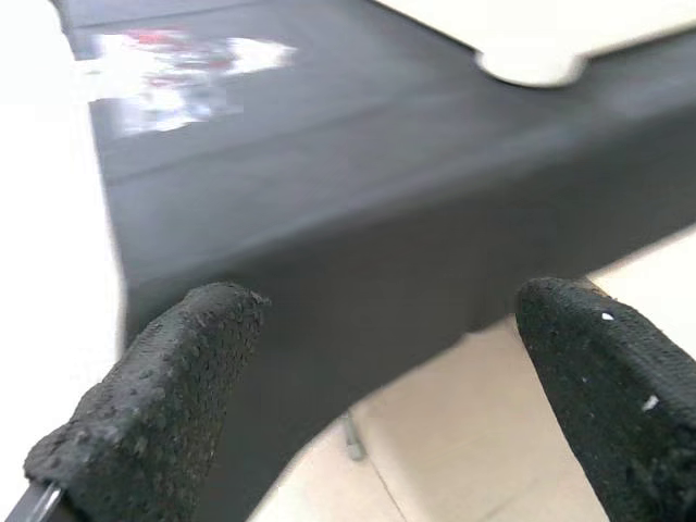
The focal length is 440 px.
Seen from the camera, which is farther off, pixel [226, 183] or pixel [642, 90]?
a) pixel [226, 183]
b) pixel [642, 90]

b) pixel [642, 90]

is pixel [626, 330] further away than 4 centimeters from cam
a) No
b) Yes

b) Yes

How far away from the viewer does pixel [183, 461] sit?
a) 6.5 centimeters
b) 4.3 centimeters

a) 6.5 centimeters

